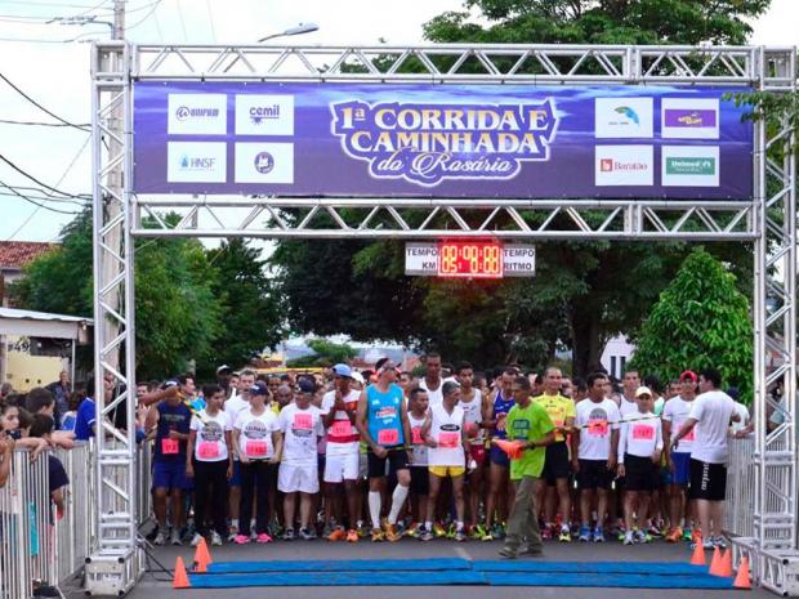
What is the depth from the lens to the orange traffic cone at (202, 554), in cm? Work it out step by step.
Opposite edges: (202, 537), (202, 572)
True size across the line of sight ≈ 35.4 cm
Size in pixels = 572 - 537 = 35 px
Focal length ≈ 1570 px
Distance from the camera = focal length · true size / size in pixels = 1570 · 35.4 / 35 = 1587.9 cm
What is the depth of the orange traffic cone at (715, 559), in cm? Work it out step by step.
Opposite edges: (716, 546), (714, 575)
True size across the line of sight ≈ 28.9 cm
Size in pixels = √((716 - 714)² + (575 - 546)²) = 29 px
Distance from the camera = focal length · true size / size in pixels = 1570 · 28.9 / 29 = 1564.6 cm
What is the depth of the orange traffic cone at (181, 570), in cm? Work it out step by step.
Opposite edges: (181, 556), (181, 588)
True size across the line of sight ≈ 30.2 cm
Size in pixels = 588 - 556 = 32 px
Distance from the camera = focal length · true size / size in pixels = 1570 · 30.2 / 32 = 1481.7 cm
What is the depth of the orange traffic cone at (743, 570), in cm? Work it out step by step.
Opposite edges: (743, 556), (743, 589)
True size across the line of sight ≈ 31.0 cm
Size in pixels = 589 - 556 = 33 px
Distance from the camera = focal length · true size / size in pixels = 1570 · 31.0 / 33 = 1474.8 cm
